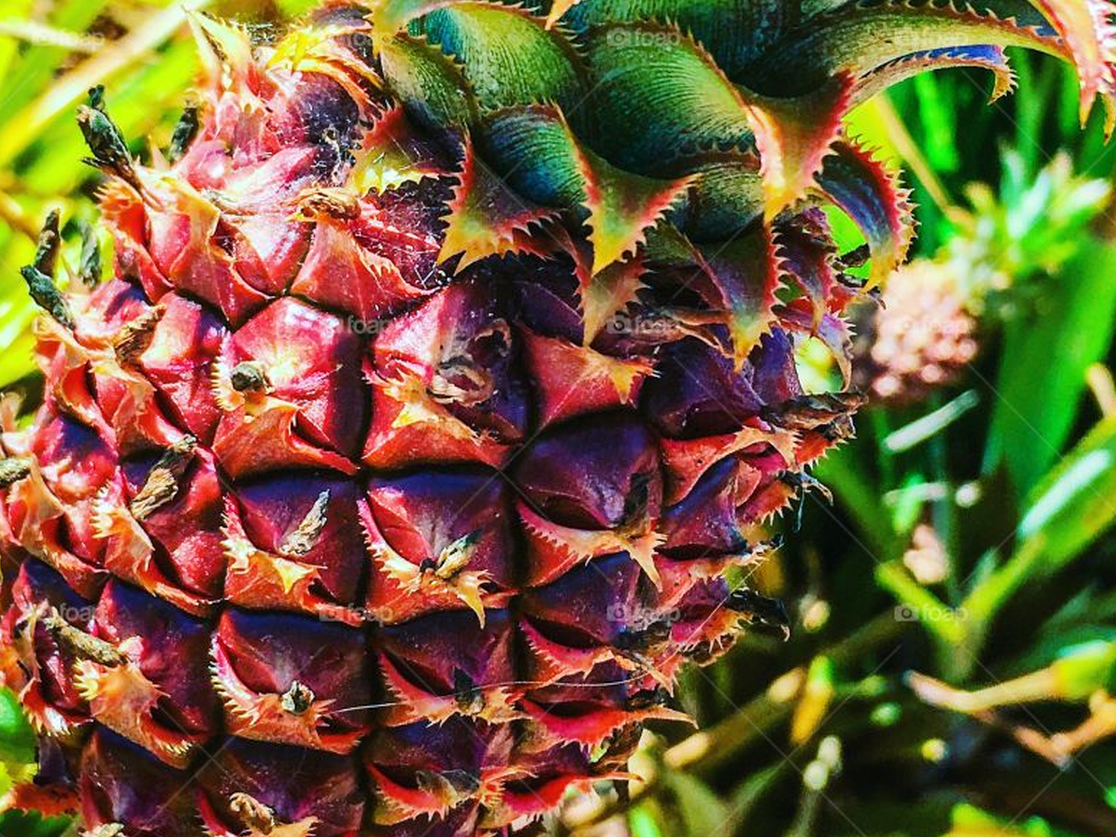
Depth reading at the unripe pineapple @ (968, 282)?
29.3 in.
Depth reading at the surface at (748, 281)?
18.6 in.
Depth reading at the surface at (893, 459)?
31.0 in.
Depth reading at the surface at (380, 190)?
19.0 in.
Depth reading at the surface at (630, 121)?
18.9 in.
